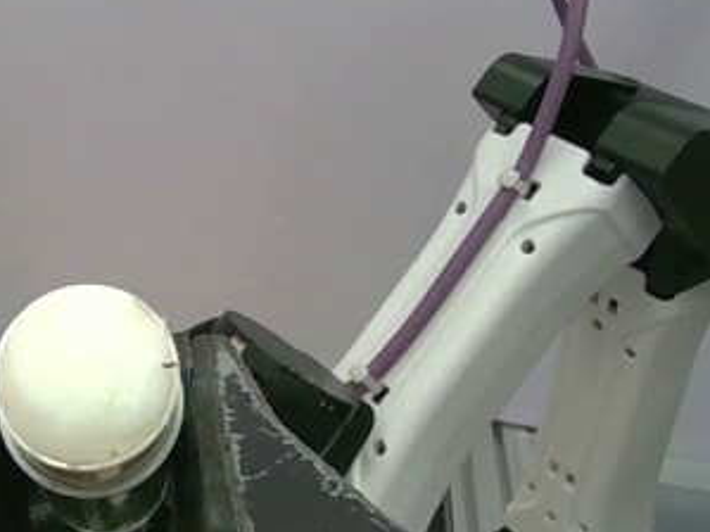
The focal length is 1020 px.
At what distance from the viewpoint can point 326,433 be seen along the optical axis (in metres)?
0.362

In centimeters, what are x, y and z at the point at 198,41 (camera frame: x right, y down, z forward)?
(-12.3, -17.4, 77.5)

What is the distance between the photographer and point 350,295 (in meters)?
0.876

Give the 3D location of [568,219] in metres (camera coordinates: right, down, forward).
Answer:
(0.078, -0.018, 0.405)

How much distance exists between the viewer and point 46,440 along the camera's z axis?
0.320ft

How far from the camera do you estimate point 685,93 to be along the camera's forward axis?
2.573 feet

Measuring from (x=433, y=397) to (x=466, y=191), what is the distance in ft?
0.281

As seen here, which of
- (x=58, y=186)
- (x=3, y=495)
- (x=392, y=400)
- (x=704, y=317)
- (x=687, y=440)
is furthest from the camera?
(x=687, y=440)

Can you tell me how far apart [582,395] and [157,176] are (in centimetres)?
43.5

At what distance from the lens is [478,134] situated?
2.639ft

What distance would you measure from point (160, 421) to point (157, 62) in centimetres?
71.7

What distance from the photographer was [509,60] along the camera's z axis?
1.441 ft

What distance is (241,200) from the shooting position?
0.838m

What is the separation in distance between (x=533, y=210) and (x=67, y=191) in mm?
533

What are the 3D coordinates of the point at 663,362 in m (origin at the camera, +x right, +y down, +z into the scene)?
(0.135, 0.042, 0.491)

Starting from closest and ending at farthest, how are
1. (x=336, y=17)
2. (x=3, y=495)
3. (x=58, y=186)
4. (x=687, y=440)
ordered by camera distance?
(x=3, y=495), (x=336, y=17), (x=58, y=186), (x=687, y=440)

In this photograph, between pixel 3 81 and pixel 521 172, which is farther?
pixel 3 81

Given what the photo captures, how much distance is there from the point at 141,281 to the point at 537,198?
0.535 m

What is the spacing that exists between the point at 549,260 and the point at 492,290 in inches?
0.95

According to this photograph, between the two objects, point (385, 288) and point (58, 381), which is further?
point (385, 288)

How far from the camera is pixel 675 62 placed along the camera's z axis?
0.775 m

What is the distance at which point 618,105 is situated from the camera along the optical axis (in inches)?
17.09

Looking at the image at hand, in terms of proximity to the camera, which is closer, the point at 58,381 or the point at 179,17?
the point at 58,381
